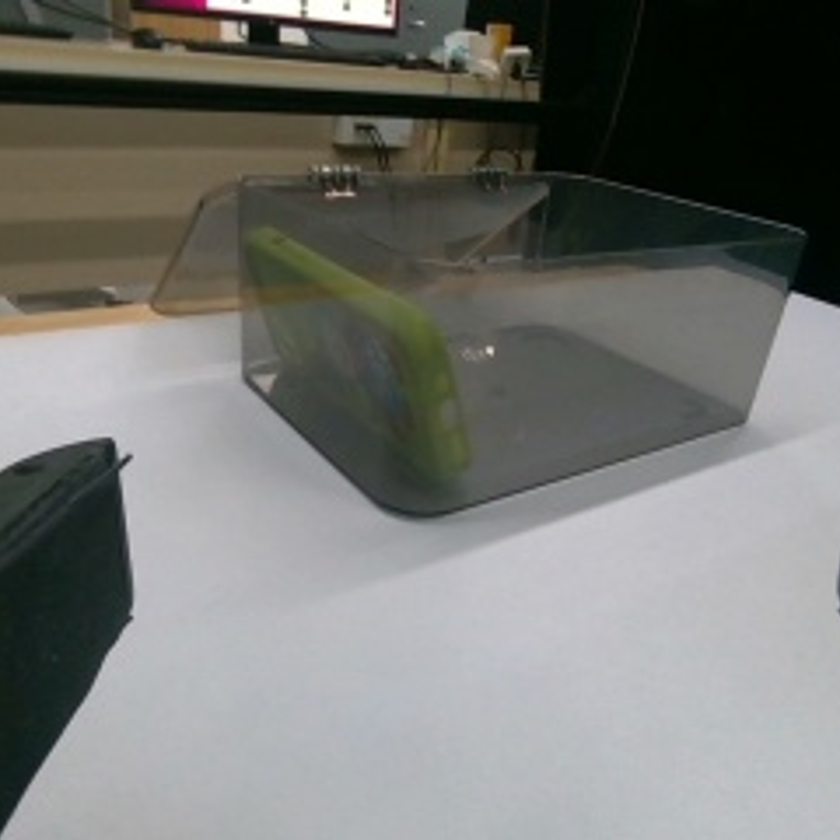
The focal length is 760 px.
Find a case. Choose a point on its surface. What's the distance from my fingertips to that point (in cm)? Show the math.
Where the fingertips would meet: at (469, 470), depth ≈ 11.4 cm
Case: at (509, 323), depth ≈ 26.6 cm
Ahead = object depth - fingertip depth = 26.6 - 11.4 = 15.2 cm
Right of the fingertips ≈ 2.7 cm
Down from the fingertips ≈ -4.1 cm
Total distance = sqrt(ahead^2 + right^2 + down^2) = sqrt(15.2^2 + 2.7^2 + (-4.1)^2) = 16.0 cm
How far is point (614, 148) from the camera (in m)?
1.486
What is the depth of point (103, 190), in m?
1.374
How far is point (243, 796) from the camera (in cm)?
17.7
